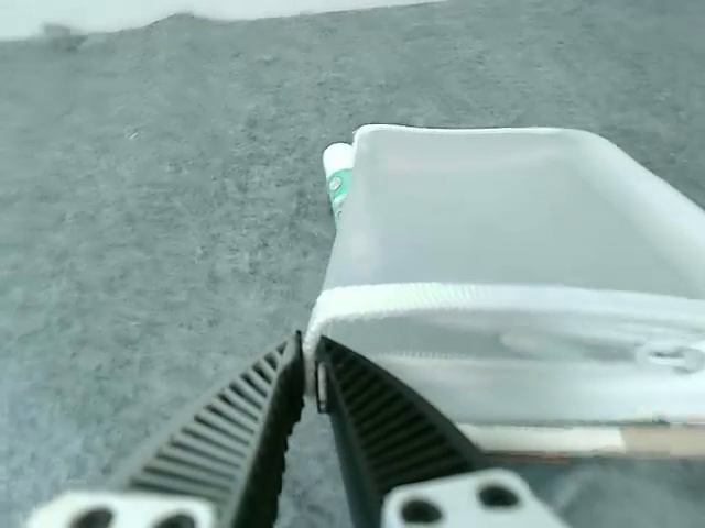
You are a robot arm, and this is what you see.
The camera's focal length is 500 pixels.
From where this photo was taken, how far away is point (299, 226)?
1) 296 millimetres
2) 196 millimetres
1

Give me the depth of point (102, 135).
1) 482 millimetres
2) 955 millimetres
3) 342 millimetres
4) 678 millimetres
3

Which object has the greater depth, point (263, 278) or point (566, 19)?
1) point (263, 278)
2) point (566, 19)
2

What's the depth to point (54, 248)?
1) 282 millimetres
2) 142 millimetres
1

